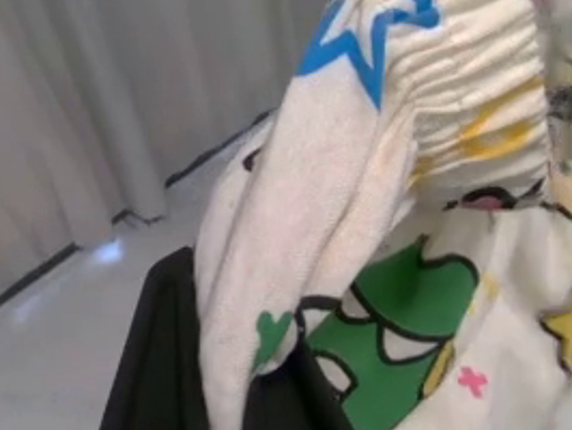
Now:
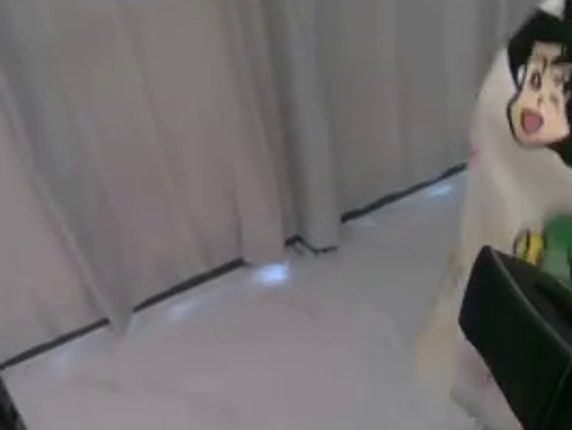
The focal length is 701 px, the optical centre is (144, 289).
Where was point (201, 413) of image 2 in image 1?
[63, 415]
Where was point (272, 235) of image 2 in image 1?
[97, 216]
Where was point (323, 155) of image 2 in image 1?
[132, 128]
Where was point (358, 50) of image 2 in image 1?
[144, 16]
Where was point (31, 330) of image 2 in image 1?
out of view
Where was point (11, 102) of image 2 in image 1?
out of view
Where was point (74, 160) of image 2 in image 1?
out of view
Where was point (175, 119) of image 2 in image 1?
out of view
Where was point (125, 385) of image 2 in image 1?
out of view
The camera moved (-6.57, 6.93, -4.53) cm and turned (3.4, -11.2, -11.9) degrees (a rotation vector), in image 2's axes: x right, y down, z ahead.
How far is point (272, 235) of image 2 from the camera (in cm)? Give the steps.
Match in image 1: (97, 216)
Lens distortion: small
Without the rotation = (97, 216) rotated by (-3.4, 11.2, 11.9) degrees = (245, 263)
Parallax in y = 263 - 235 = 28 px
Pixels from centre = 263 - 289 = -26 px
Depth = (focal length · move down - pixels from centre · move ahead) / parallax = (701 · 6.93 - (-26) · (-4.53)) / 28 = (4857.93 - 117.78) / 28 = 4740.15 / 28 = 169.3 cm
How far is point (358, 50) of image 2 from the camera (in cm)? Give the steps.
Match in image 1: (144, 16)
Lens distortion: small
Without the rotation = (144, 16) rotated by (-3.4, 11.2, 11.9) degrees = (333, 76)
Parallax in y = 76 - 50 = 26 px
Pixels from centre = 76 - 289 = -213 px
Depth = (focal length · move down - pixels from centre · move ahead) / parallax = (701 · 6.93 - (-213) · (-4.53)) / 26 = (4857.93 - 964.89) / 26 = 3893.04 / 26 = 149.7 cm
